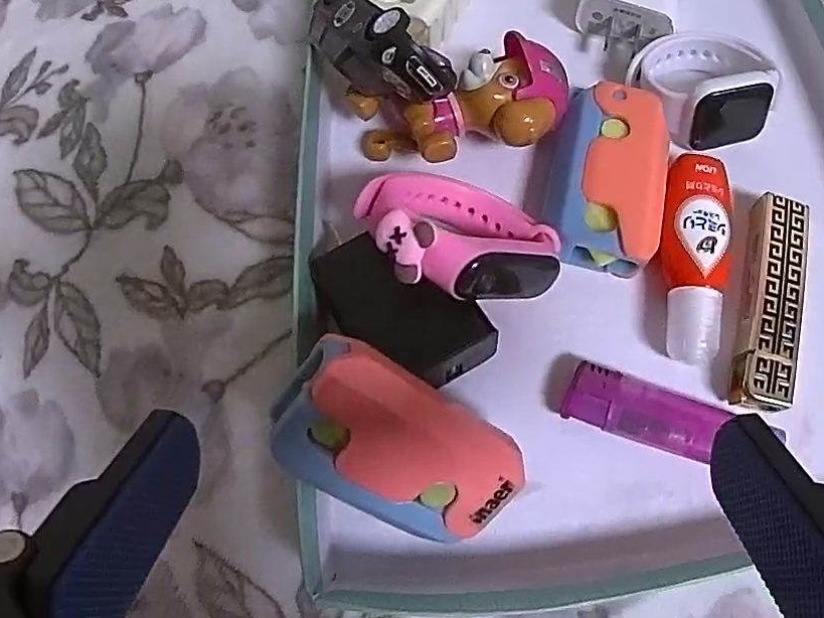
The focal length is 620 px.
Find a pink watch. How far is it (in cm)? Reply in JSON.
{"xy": [460, 246], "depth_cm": 17.3}
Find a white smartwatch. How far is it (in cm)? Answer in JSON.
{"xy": [716, 95], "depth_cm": 21.4}
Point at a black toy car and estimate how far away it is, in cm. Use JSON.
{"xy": [374, 34], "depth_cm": 18.6}
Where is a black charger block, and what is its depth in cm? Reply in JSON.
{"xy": [404, 321], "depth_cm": 18.4}
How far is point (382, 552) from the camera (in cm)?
18.3
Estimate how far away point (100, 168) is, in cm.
24.4
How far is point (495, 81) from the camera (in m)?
0.215
